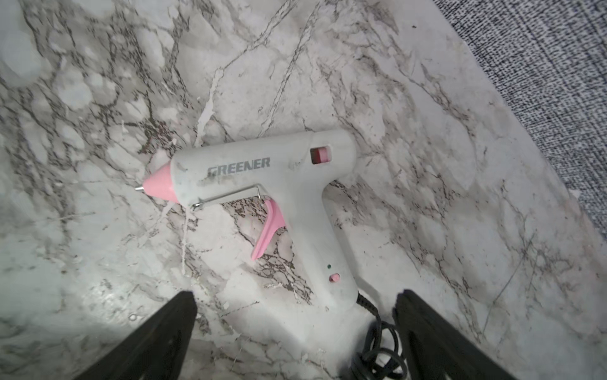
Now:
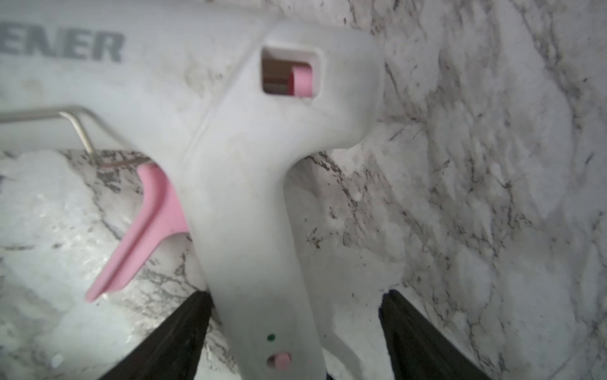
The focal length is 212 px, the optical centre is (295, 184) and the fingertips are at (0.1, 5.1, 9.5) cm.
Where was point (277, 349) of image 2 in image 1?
[332, 272]
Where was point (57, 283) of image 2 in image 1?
[223, 265]
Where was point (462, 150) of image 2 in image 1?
[407, 162]
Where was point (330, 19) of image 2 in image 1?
[326, 116]
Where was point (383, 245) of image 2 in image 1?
[375, 221]
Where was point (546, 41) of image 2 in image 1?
[439, 96]
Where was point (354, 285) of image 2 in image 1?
[364, 246]
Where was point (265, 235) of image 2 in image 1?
[319, 219]
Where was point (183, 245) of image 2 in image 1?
[275, 238]
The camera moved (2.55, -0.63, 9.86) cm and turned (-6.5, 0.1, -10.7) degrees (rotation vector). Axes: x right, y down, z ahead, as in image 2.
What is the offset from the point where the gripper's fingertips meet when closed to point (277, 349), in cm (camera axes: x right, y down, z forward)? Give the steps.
In image 1: (332, 272)
Lens distortion: small
With the camera's turn undone = (332, 272) rotated by (6.5, -0.1, 10.7) degrees = (316, 250)
Disparity in y = 250 - 349 = -99 px
Pixels from centre = 250 - 184 = 66 px
Depth = (focal length × move down - pixels from centre × move ahead) / disparity = (212 × (-0.63) - 66 × 9.86) / (-99) = (-133.56 - 650.76) / (-99) = -784.32 / (-99) = 7.9 cm
Right of the camera ≈ -0.7 cm
Down from the camera ≈ 5.7 cm
Offset = (right, down, depth) - fingertips = (-0.7, 5.7, 7.9) - (0.1, 5.1, 9.5) = (-0.8, 0.6, -1.6) cm
Between the fingers? yes
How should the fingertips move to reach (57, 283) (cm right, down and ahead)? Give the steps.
In image 1: (223, 265)
Lens distortion: small
With the camera's turn undone = (223, 265) rotated by (6.5, -0.1, 10.7) degrees = (214, 225)
Disparity in x = 214 - 57 = 157 px
Pixels from centre = 214 - 295 = -81 px
Depth = (focal length × move right - pixels from centre × move ahead) / disparity = (212 × 2.55 - (-81) × 9.86) / 157 = (540.6 - (-798.66)) / 157 = 1339.26 / 157 = 8.5 cm
Right of the camera ≈ -9.6 cm
Down from the camera ≈ 3.7 cm
Offset = (right, down, depth) - fingertips = (-9.6, 3.7, 8.5) - (0.1, 5.1, 9.5) = (-9.7, -1.4, -1.0) cm
Between the fingers? no
